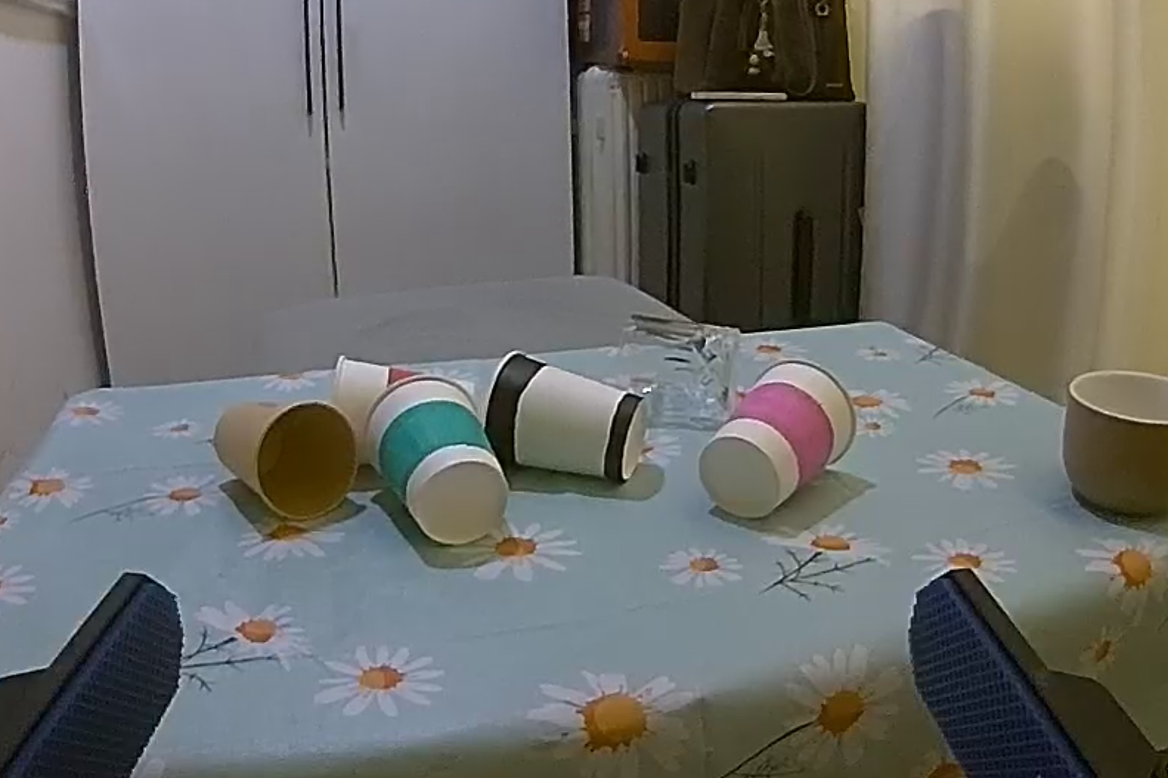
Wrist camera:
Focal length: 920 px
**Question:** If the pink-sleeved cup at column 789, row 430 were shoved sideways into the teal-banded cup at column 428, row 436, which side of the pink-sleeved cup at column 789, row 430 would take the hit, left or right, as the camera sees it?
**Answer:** left

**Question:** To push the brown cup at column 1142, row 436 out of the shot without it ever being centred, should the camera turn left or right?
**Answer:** left

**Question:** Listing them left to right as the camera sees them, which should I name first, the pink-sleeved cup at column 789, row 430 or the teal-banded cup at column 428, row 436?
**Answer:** the teal-banded cup

